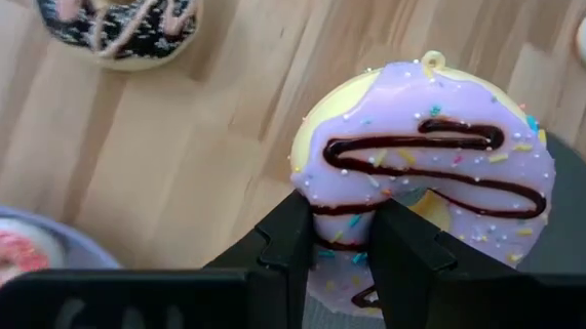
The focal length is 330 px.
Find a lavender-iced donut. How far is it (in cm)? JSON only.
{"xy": [416, 128], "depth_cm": 8.1}
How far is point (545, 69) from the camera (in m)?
0.285
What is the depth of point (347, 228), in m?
0.088
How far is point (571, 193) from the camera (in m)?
0.301
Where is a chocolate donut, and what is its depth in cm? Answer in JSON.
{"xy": [132, 35], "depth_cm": 17.0}
